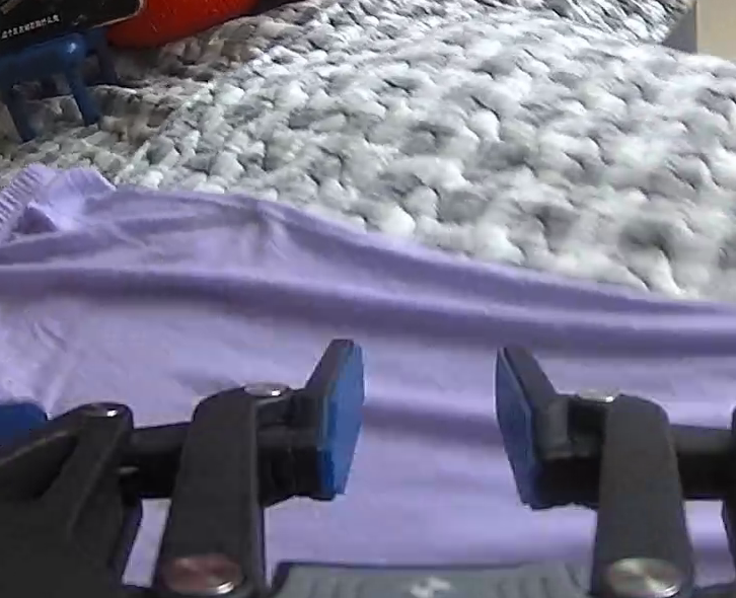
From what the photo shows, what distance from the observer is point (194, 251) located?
0.281 meters

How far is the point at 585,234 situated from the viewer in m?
0.250

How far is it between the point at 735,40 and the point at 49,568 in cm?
121.8

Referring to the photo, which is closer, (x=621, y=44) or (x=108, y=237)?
(x=108, y=237)

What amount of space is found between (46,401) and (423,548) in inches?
5.59

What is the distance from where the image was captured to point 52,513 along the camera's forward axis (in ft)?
0.220

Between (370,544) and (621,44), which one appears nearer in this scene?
(370,544)

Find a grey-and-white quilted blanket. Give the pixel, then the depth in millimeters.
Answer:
[623,131], 285 millimeters

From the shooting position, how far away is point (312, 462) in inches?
3.63

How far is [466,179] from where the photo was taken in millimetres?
290

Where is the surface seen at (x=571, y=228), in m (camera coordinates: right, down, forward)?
(0.070, -0.024, 0.254)

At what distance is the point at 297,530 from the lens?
197 mm

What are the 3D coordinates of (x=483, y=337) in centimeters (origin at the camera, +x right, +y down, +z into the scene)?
(3.4, 1.2, 22.5)

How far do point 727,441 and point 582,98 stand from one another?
0.251 meters

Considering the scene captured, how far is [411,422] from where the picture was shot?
8.30 inches

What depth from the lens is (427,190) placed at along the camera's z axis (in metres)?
0.290

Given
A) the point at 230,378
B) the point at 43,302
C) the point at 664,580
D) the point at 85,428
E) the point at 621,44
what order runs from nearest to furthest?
the point at 664,580 < the point at 85,428 < the point at 230,378 < the point at 43,302 < the point at 621,44

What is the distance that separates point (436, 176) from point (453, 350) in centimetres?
9.1
